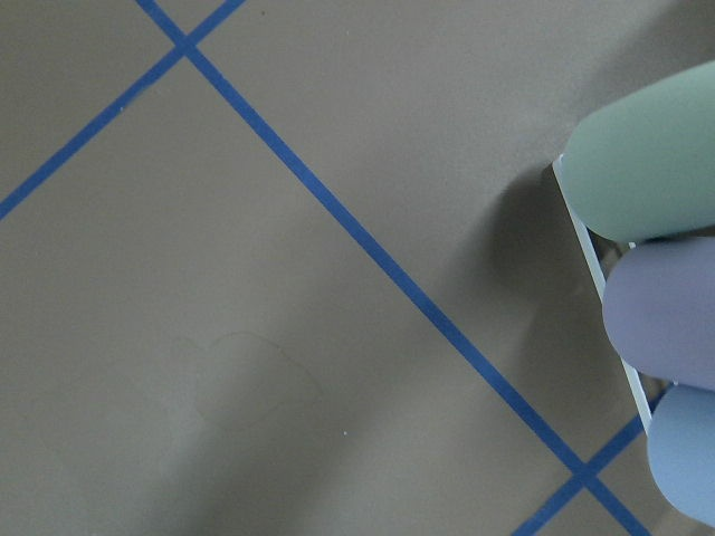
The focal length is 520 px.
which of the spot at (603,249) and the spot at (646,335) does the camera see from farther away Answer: the spot at (603,249)
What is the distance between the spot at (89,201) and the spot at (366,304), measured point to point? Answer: around 21.0 cm
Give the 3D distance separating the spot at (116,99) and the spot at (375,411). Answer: around 28.7 cm
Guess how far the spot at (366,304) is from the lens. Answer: around 35.2 cm
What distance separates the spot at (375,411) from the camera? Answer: around 34.6 cm
